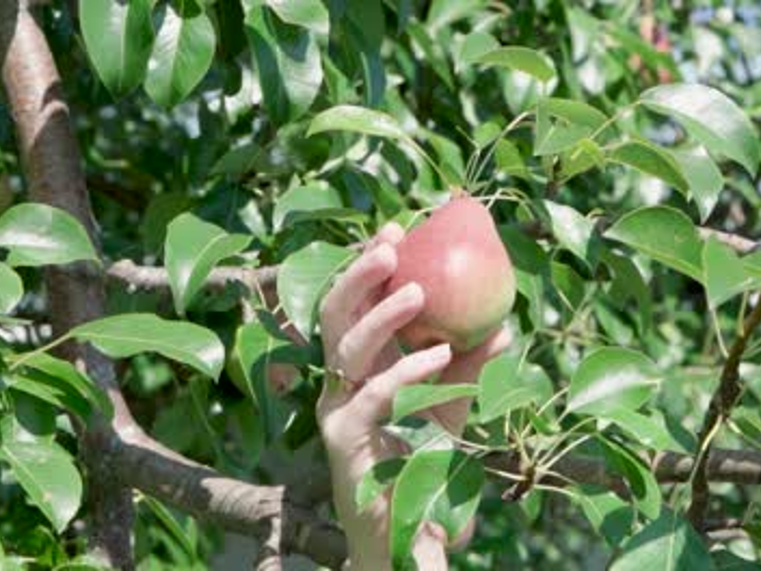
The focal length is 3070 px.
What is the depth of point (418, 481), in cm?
147.1
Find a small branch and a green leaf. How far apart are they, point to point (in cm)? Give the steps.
Small branch: at (727, 401), depth ~ 153.4 cm
Green leaf: at (154, 340), depth ~ 162.1 cm
Offset in the image plane ~ 29.7 cm
Depth offset = 162.1 - 153.4 = 8.7 cm
Straight-line distance = sqrt(offset in the image plane**2 + depth offset**2) = sqrt(29.7**2 + 8.7**2) = 30.9 cm
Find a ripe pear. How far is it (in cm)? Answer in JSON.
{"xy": [455, 275], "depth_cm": 153.8}
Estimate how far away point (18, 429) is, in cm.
163.0
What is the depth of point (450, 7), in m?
2.36
